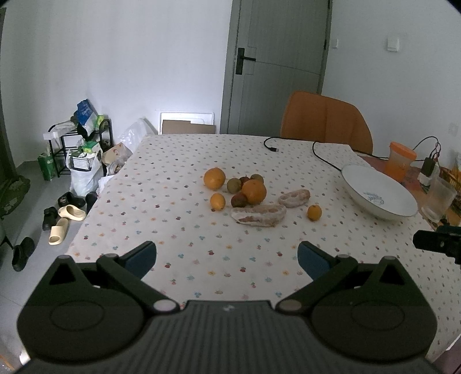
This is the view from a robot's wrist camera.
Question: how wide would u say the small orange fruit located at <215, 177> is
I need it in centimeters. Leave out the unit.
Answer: 3.9

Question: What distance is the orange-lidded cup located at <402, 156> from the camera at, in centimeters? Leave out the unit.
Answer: 47.9

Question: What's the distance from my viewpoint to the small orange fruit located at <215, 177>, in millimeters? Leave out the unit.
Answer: 367

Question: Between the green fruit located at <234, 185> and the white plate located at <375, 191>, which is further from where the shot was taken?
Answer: white plate

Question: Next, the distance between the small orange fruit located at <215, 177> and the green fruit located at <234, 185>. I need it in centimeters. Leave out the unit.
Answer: 3.5

